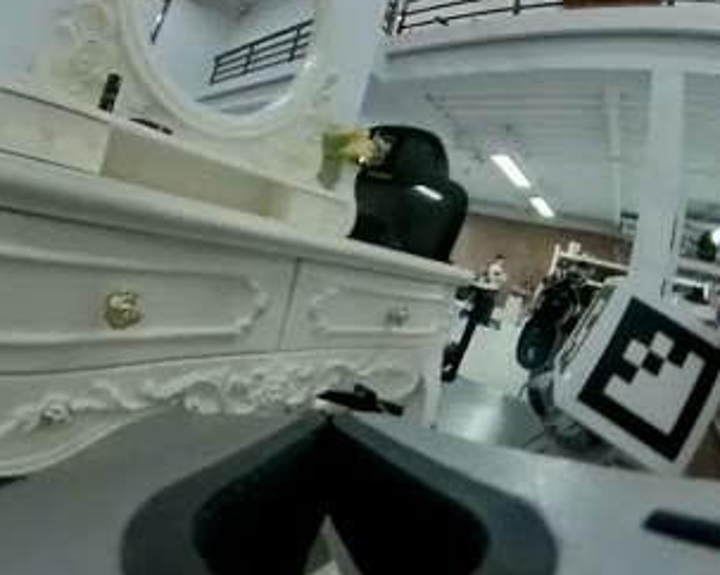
* **depth to pixel (x=321, y=10):** 0.757 metres.
* **point-to-point distance pixel (x=224, y=110)–pixel (x=362, y=222):** 0.558 metres.
* **measured depth of pixel (x=70, y=219):** 0.202 metres.
* **front-most of pixel (x=224, y=110), pixel (x=362, y=222):** Pixel (x=224, y=110).
